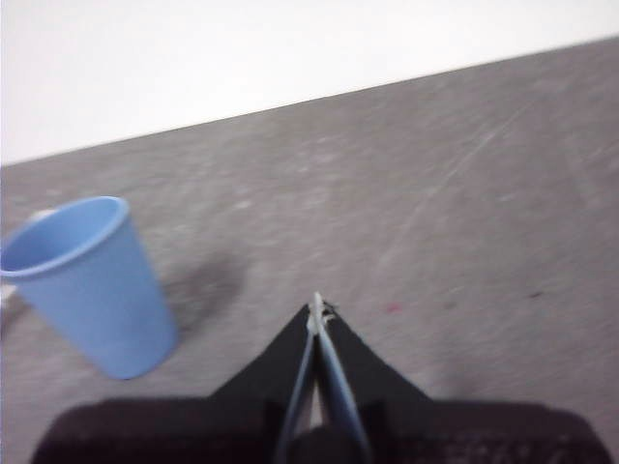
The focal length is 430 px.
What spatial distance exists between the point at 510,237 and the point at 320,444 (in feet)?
0.949

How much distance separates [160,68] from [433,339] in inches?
25.49

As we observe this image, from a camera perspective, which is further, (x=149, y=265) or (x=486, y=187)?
(x=486, y=187)

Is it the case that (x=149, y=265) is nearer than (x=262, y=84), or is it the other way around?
(x=149, y=265)

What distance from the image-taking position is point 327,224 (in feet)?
1.291

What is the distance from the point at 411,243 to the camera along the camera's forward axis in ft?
1.120

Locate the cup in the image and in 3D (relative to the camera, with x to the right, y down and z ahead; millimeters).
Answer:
(92, 284), at (-128, 31, 249)

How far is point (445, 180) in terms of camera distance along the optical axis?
40.5 cm

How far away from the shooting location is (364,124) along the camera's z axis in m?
0.570

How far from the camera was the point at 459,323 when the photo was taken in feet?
0.870

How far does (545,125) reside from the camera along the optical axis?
1.461 ft

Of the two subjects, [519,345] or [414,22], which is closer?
[519,345]

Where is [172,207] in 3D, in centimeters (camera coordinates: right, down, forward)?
(-16.7, -2.7, 50.5)

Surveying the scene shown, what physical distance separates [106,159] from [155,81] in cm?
15.2

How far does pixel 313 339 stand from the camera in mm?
108

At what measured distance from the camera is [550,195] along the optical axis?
0.345 metres

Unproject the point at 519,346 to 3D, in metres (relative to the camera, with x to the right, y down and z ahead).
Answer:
(0.112, 0.064, 0.242)

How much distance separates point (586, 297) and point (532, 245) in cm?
5.6
